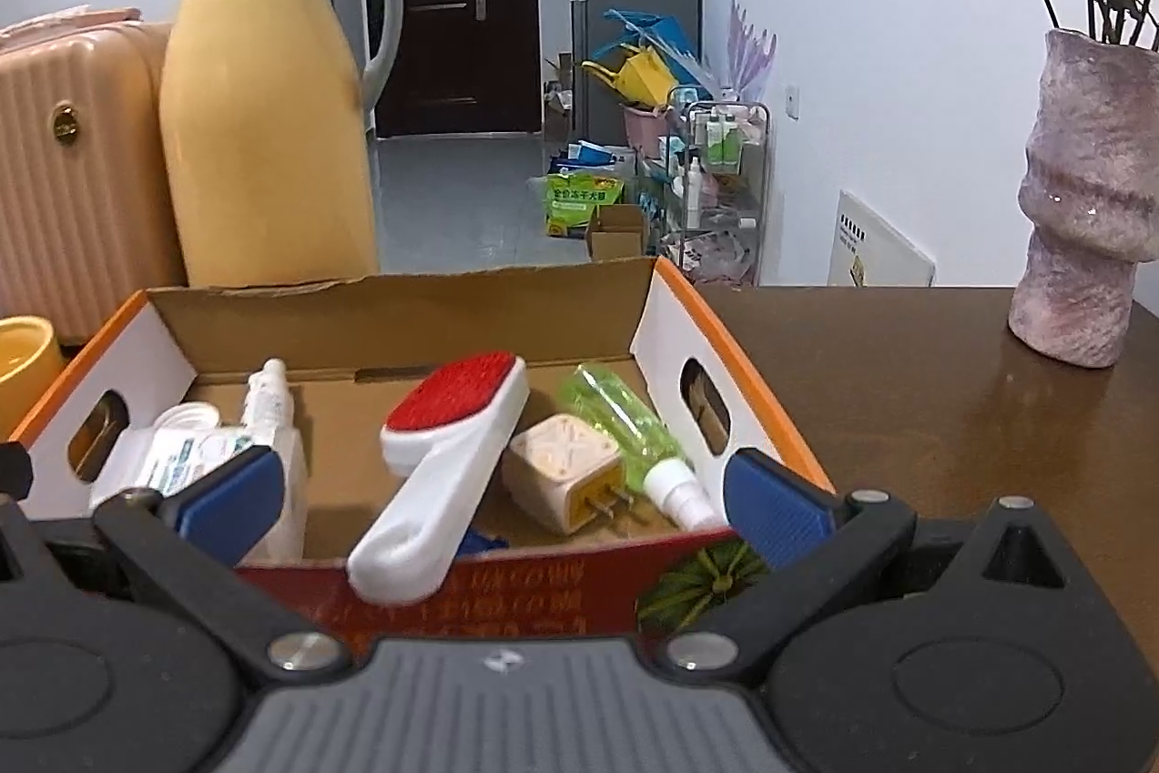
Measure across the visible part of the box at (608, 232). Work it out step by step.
Physical size ≈ 20.5 cm
Opposite edges: (585, 236), (646, 228)
Size in the image = sqrt((646 - 585)^2 + (236 - 228)^2) = 62 px
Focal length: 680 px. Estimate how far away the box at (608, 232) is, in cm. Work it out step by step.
Depth = focal length * physical size / size in the image = 680 * 20.5 / 62 = 224.8 cm
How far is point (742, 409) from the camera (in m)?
0.28
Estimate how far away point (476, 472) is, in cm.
23.6
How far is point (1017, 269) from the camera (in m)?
0.74
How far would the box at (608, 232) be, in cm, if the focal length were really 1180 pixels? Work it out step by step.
Depth = focal length * physical size / size in the image = 1180 * 20.5 / 62 = 390.2 cm
